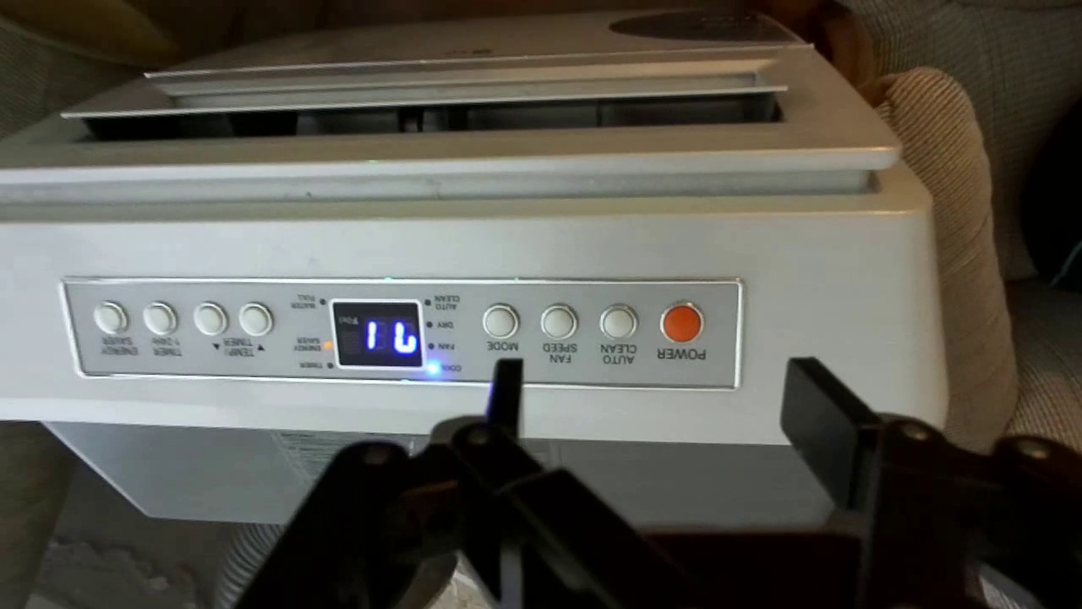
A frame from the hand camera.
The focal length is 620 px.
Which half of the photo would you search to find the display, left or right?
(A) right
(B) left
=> (B) left
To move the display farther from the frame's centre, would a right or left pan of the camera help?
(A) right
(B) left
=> (A) right
